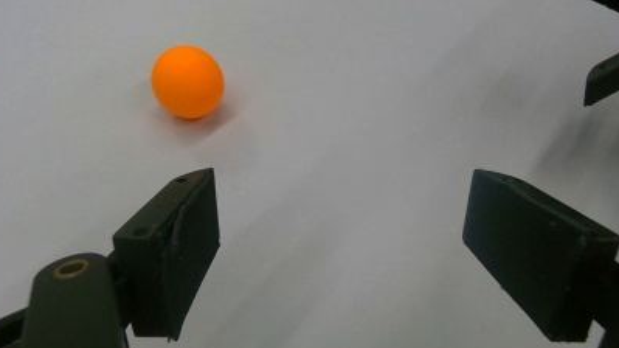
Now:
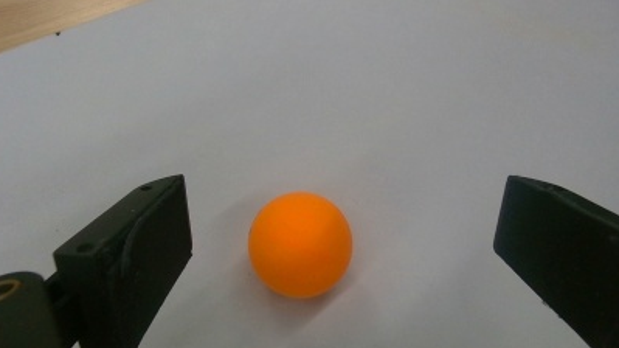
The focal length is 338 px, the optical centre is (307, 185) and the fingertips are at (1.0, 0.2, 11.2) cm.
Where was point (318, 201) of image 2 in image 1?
[197, 51]
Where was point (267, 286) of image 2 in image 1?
[167, 109]
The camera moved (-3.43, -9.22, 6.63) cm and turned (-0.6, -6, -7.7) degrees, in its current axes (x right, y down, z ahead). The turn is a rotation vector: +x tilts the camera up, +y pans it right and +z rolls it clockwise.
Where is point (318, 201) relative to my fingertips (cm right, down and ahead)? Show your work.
In image 1: (197, 51)
Lens distortion: small
Corrected for the turn = (197, 51) rotated by (0.6, 6, 7.7) degrees = (253, 39)
Shift in y = 39 - 201 = -162 px
Pixels from centre = 39 - 185 = -146 px
Depth = (focal length × move down - pixels from centre × move ahead) / shift = (338 × (-9.22) - (-146) × 6.63) / (-162) = (-3116.36 - (-967.98)) / (-162) = -2148.38 / (-162) = 13.3 cm
Right of the camera = (x - centre x) × depth / focal length = (318 - 307) × 13.3 / 338 = 0.4 cm
Down from the camera = (y - centre y) × depth / focal length = (201 - 185) × 13.3 / 338 = 0.6 cm
Offset = (right, down, depth) - fingertips = (0.4, 0.6, 13.3) - (1.0, 0.2, 11.2) = (-0.6, 0.4, 2.1) cm
Between the fingers? no
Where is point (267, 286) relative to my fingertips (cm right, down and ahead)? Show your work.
In image 1: (167, 109)
Lens distortion: small
Corrected for the turn = (167, 109) rotated by (0.6, 6, 7.7) degrees = (218, 93)
Shift in y = 93 - 286 = -193 px
Pixels from centre = 93 - 185 = -92 px
Depth = (focal length × move down - pixels from centre × move ahead) / shift = (338 × (-9.22) - (-92) × 6.63) / (-193) = (-3116.36 - (-609.96)) / (-193) = -2506.4 / (-193) = 13.0 cm
Right of the camera = (x - centre x) × depth / focal length = (267 - 307) × 13.0 / 338 = -1.5 cm
Down from the camera = (y - centre y) × depth / focal length = (286 - 185) × 13.0 / 338 = 3.9 cm
Offset = (right, down, depth) - fingertips = (-1.5, 3.9, 13.0) - (1.0, 0.2, 11.2) = (-2.5, 3.7, 1.8) cm
Between the fingers? no
